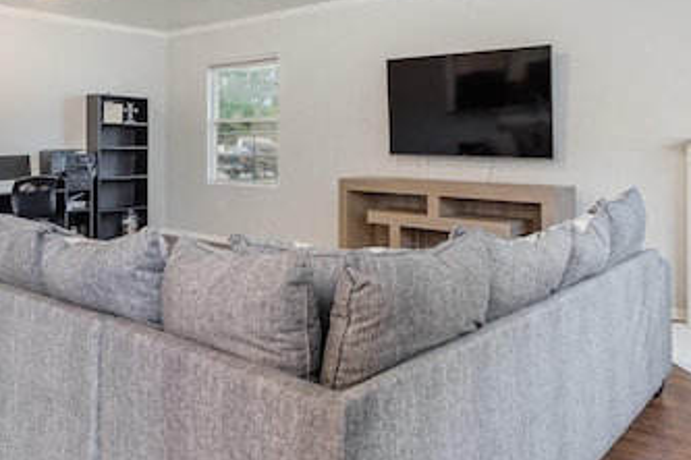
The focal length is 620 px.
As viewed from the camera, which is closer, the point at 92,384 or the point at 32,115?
the point at 92,384

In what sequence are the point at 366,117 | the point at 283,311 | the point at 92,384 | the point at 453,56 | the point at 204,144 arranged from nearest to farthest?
1. the point at 283,311
2. the point at 92,384
3. the point at 453,56
4. the point at 366,117
5. the point at 204,144

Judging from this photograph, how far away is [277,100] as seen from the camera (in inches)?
262

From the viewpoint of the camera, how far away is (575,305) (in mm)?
2115

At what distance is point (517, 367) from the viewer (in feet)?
5.87

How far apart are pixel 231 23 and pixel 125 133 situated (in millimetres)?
1815

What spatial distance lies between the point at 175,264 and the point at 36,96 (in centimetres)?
590

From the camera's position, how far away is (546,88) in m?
4.48

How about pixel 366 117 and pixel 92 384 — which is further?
pixel 366 117

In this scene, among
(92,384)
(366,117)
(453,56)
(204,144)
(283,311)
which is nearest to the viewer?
(283,311)

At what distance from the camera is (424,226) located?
16.5 feet

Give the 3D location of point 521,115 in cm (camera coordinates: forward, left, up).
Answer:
(464, -136, 89)

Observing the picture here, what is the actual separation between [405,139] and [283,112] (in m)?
1.72

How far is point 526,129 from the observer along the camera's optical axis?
4644mm

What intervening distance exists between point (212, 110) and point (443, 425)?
6435mm

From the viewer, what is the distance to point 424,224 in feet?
16.6

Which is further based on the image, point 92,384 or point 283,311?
point 92,384

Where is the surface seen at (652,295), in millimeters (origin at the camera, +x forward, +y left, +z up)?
(2769, -1370, -282)

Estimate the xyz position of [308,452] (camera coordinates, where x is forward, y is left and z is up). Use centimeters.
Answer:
(130, 7, -43)

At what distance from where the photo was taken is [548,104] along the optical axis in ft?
14.7

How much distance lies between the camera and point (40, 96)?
265 inches

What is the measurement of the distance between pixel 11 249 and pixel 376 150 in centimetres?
395

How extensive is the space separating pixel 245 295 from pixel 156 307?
41 cm
